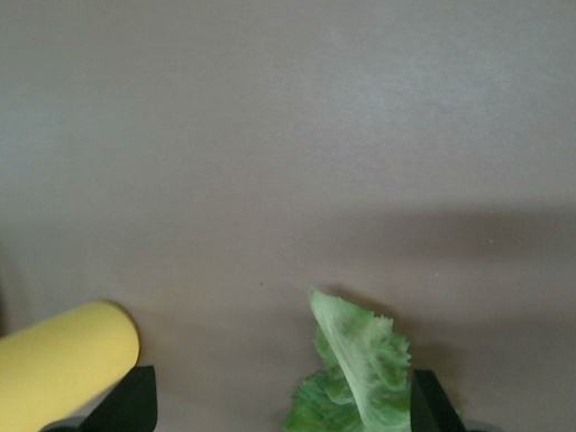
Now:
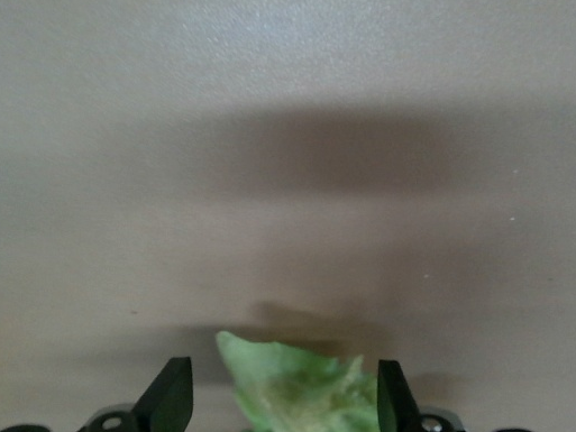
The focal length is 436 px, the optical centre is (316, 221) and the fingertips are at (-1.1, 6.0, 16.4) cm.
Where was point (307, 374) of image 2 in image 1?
[356, 321]
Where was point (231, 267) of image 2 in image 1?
[320, 258]
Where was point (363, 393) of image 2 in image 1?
[391, 343]
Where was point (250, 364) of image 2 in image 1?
[324, 308]
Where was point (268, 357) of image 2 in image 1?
[334, 306]
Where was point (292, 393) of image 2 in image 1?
[346, 329]
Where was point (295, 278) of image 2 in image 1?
[358, 269]
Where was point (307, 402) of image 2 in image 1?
[354, 337]
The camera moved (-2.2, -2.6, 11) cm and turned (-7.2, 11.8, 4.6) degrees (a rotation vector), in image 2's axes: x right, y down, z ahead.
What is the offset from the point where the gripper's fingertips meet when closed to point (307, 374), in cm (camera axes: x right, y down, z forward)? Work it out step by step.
In image 1: (356, 321)
Lens distortion: small
With the camera's turn undone = (356, 321) rotated by (7.2, -11.8, -4.6) degrees = (272, 265)
Parallax in y = 265 - 374 = -109 px
Pixels from centre = 265 - 221 = 44 px
Depth = (focal length × move down - pixels from centre × move ahead) / parallax = (436 × (-2.6) - 44 × 11) / (-109) = (-1133.6 - 484) / (-109) = -1617.6 / (-109) = 14.8 cm
Right of the camera = (x - centre x) × depth / focal length = (307 - 316) × 14.8 / 436 = -0.3 cm
Down from the camera = (y - centre y) × depth / focal length = (374 - 221) × 14.8 / 436 = 5.2 cm
Offset = (right, down, depth) - fingertips = (-0.3, 5.2, 14.8) - (-1.1, 6.0, 16.4) = (0.8, -0.8, -1.6) cm
If I closed now, would that point be between the fingertips? yes
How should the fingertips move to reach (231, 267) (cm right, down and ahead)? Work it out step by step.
In image 1: (320, 258)
Lens distortion: small
With the camera's turn undone = (320, 258) rotated by (7.2, -11.8, -4.6) degrees = (230, 206)
Parallax in y = 206 - 267 = -61 px
Pixels from centre = 206 - 221 = -15 px
Depth = (focal length × move down - pixels from centre × move ahead) / parallax = (436 × (-2.6) - (-15) × 11) / (-61) = (-1133.6 - (-165)) / (-61) = -968.6 / (-61) = 15.9 cm
Right of the camera = (x - centre x) × depth / focal length = (231 - 316) × 15.9 / 436 = -3.1 cm
Down from the camera = (y - centre y) × depth / focal length = (267 - 221) × 15.9 / 436 = 1.7 cm
Offset = (right, down, depth) - fingertips = (-3.1, 1.7, 15.9) - (-1.1, 6.0, 16.4) = (-2.0, -4.3, -0.5) cm
If I closed now, would that point be between the fingertips? no
